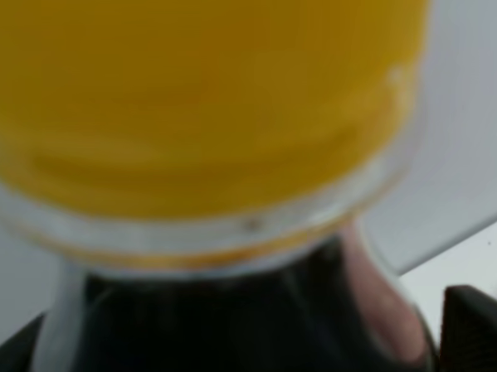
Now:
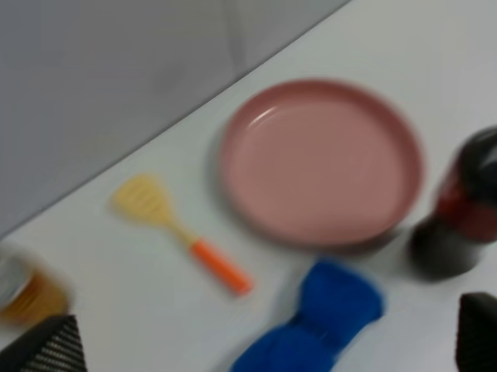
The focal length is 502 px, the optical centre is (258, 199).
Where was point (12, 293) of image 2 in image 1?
out of view
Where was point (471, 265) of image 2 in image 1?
out of view
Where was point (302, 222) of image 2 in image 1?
out of view
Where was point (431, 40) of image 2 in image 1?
out of view
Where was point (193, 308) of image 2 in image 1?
out of view
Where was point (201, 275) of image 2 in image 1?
out of view
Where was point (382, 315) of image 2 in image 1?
out of view
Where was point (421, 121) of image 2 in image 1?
out of view
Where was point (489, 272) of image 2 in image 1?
out of view
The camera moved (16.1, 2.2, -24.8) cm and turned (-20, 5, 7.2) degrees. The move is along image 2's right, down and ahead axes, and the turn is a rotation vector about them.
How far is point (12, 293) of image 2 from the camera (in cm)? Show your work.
Match in image 1: out of view, so can't triangulate
Estimated depth ~ 40.8 cm
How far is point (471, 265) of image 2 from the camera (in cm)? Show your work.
Match in image 1: out of view, so can't triangulate
Estimated depth ~ 52.2 cm
